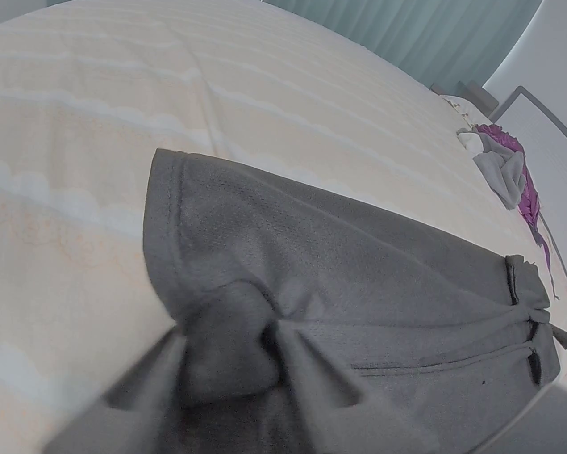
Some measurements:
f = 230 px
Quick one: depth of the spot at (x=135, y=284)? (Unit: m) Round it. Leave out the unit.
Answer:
0.08
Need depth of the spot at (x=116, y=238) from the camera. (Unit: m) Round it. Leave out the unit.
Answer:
0.08
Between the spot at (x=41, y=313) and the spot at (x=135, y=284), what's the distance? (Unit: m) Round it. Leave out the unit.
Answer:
0.04
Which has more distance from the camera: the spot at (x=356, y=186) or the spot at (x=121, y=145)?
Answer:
spot at (x=356, y=186)
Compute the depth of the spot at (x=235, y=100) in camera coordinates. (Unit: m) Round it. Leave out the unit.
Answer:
0.18
